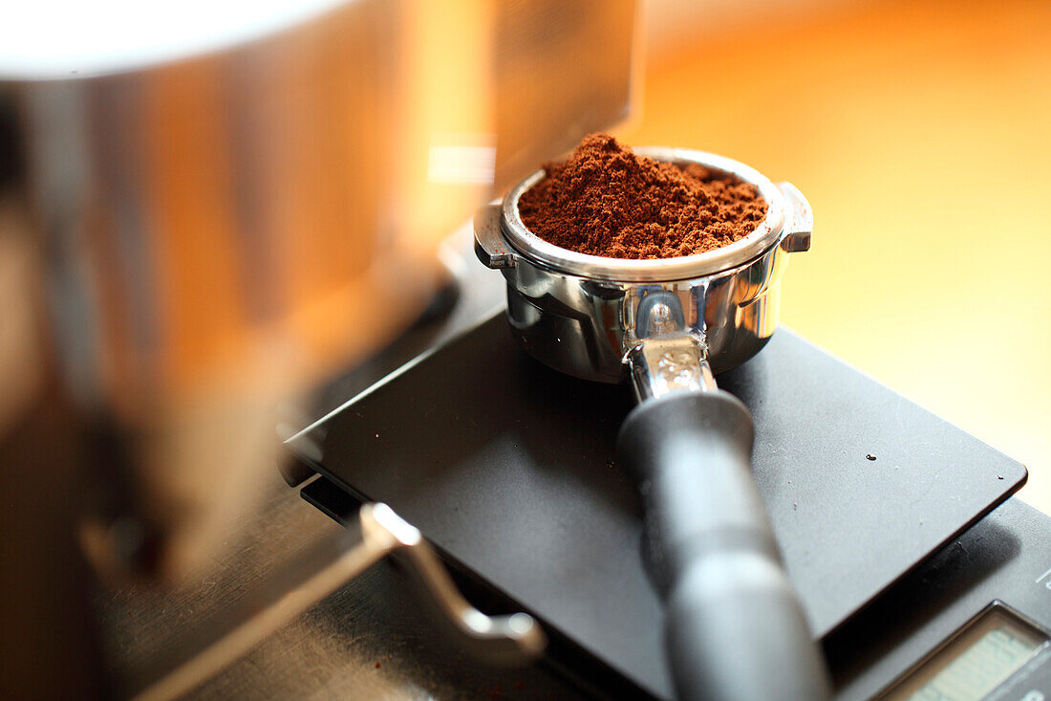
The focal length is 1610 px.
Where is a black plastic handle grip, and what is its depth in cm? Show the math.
Location: (717, 555)
Edge pixels: (669, 395), (761, 698)
Size in pixels = sqrt((761 - 669)^2 + (698 - 395)^2) = 317 px
Actual size ≈ 6.8 cm
Distance = focal length * actual size / size in pixels = 1610 * 6.8 / 317 = 34.5 cm
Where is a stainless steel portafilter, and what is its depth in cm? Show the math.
Location: (681, 422)
Edge pixels: (639, 148), (765, 696)
Size in pixels = sqrt((765 - 639)^2 + (696 - 148)^2) = 562 px
Actual size ≈ 13.3 cm
Distance = focal length * actual size / size in pixels = 1610 * 13.3 / 562 = 38.1 cm
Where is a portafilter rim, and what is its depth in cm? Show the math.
Location: (662, 264)
Edge pixels: (511, 245), (784, 216)
Size in pixels = sqrt((784 - 511)^2 + (245 - 216)^2) = 275 px
Actual size ≈ 6.9 cm
Distance = focal length * actual size / size in pixels = 1610 * 6.9 / 275 = 40.4 cm
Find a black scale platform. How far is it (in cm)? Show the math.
Location: (582, 504)
Edge pixels: (293, 447), (1002, 499)
Size in pixels = sqrt((1002 - 293)^2 + (499 - 447)^2) = 711 px
Actual size ≈ 17.7 cm
Distance = focal length * actual size / size in pixels = 1610 * 17.7 / 711 = 40.1 cm
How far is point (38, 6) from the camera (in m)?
0.366
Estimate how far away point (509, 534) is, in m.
0.386
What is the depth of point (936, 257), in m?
0.560
